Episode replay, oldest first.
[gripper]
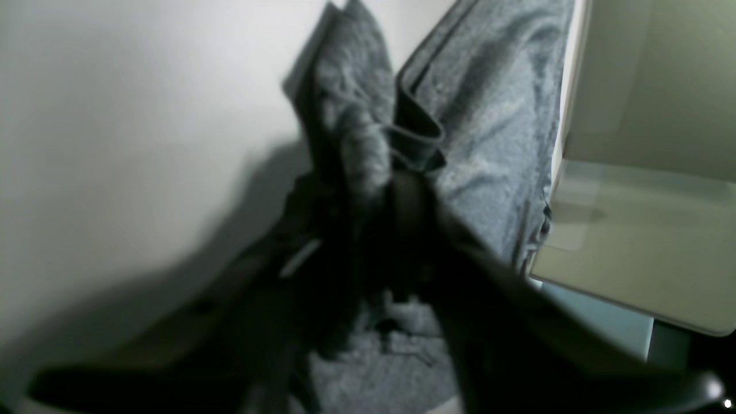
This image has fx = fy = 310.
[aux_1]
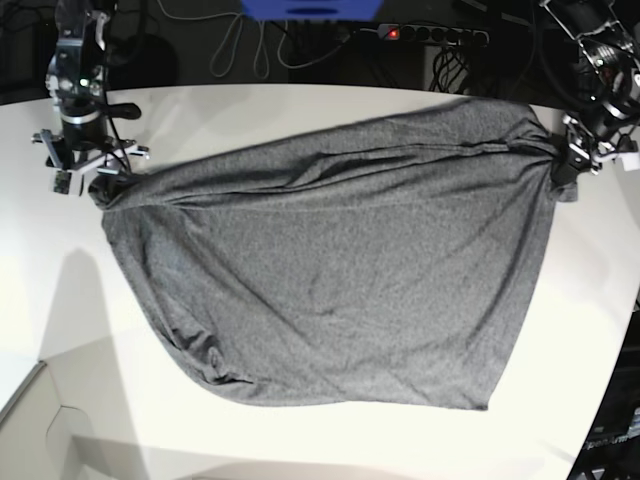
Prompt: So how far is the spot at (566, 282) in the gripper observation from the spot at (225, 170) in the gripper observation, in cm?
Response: 99.7 cm

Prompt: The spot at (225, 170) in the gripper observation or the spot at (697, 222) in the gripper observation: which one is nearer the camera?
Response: The spot at (225, 170) in the gripper observation

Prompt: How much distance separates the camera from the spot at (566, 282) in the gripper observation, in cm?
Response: 86.8 cm

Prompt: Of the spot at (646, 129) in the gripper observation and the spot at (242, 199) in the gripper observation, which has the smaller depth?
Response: The spot at (242, 199) in the gripper observation

